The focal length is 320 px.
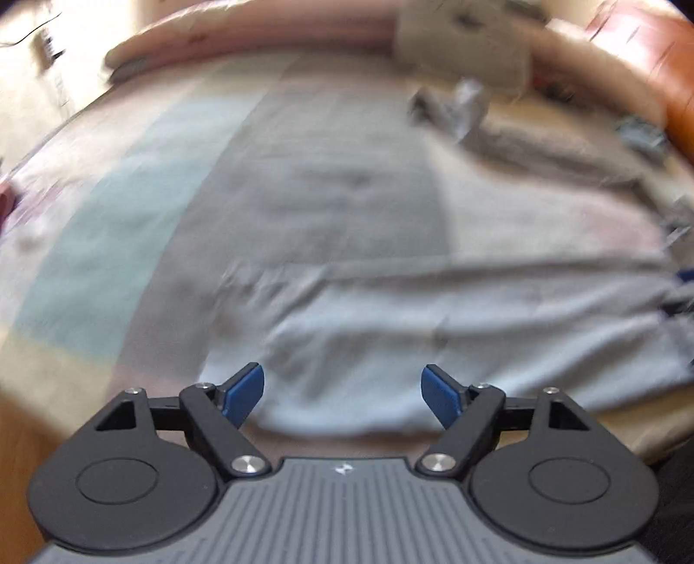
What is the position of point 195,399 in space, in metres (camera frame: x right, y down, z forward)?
(-0.045, 0.032, 0.087)

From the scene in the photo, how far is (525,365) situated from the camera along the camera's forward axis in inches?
7.61

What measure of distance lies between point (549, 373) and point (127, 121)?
64.1 centimetres

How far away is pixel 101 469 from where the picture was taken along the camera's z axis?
0.046 meters

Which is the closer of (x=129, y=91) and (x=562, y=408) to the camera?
(x=562, y=408)

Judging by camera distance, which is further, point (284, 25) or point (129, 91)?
point (284, 25)

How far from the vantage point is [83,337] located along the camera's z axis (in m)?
0.176

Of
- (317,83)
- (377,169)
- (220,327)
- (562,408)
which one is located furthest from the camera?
(317,83)

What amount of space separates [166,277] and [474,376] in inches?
8.79

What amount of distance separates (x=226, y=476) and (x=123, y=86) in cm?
91.2

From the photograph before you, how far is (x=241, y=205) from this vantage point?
26.4cm

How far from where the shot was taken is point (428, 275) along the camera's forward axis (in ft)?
0.762

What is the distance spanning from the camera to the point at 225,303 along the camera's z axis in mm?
205

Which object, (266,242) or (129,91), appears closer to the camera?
(266,242)

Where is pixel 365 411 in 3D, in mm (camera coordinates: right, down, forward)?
(12, 66, 172)

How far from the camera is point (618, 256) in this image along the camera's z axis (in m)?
0.286

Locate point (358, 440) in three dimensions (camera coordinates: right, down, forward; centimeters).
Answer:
(0.8, 7.9, 16.1)

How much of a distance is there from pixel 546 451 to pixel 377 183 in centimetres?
27.9

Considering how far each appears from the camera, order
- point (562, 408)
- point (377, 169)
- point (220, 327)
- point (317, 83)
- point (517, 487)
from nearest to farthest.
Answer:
point (517, 487) < point (562, 408) < point (220, 327) < point (377, 169) < point (317, 83)

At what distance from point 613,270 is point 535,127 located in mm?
410

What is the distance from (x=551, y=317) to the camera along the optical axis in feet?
0.713

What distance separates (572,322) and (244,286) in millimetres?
256

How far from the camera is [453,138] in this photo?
390 mm
